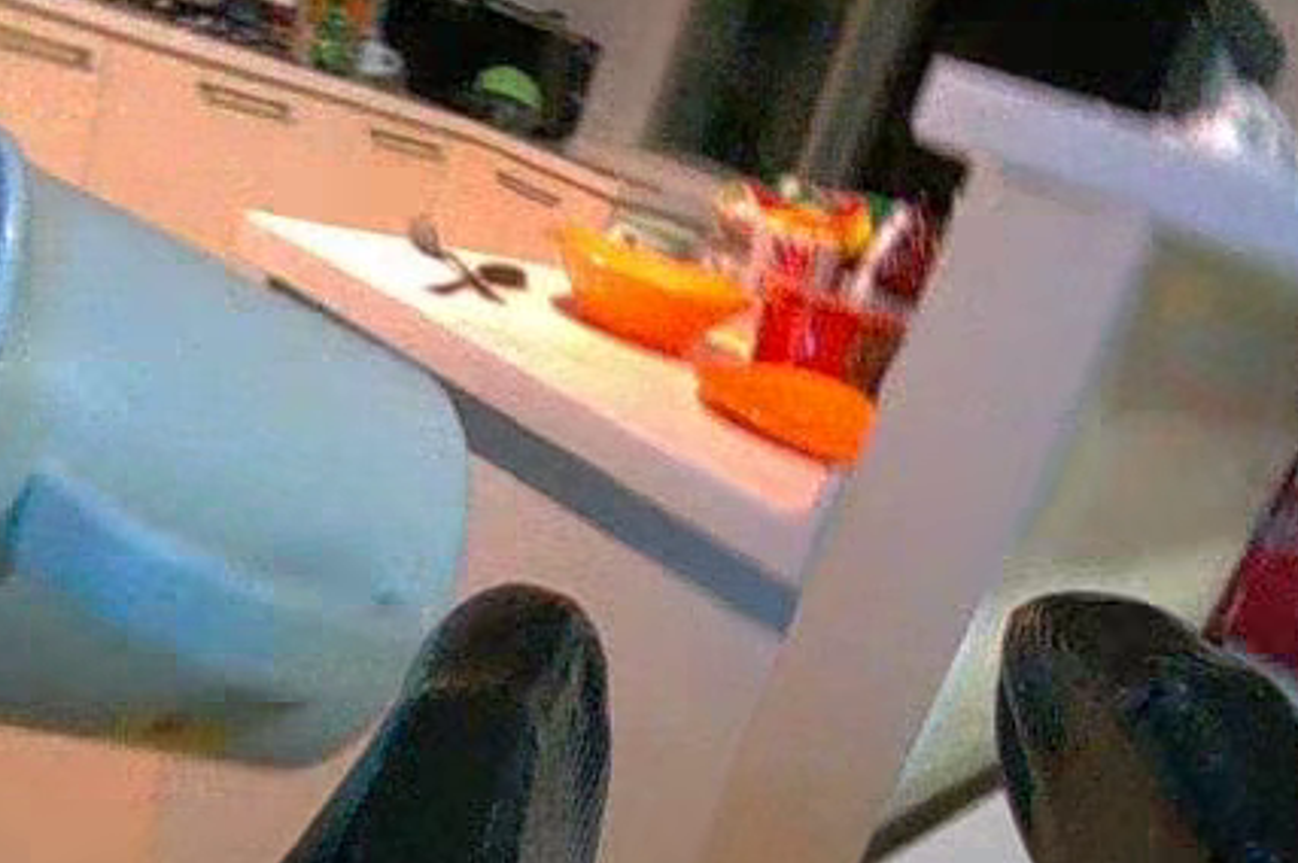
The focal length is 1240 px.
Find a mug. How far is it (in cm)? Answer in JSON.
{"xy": [101, 481], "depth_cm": 17.0}
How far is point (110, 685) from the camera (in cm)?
18.5
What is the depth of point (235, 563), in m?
0.186
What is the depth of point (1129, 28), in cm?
100.1
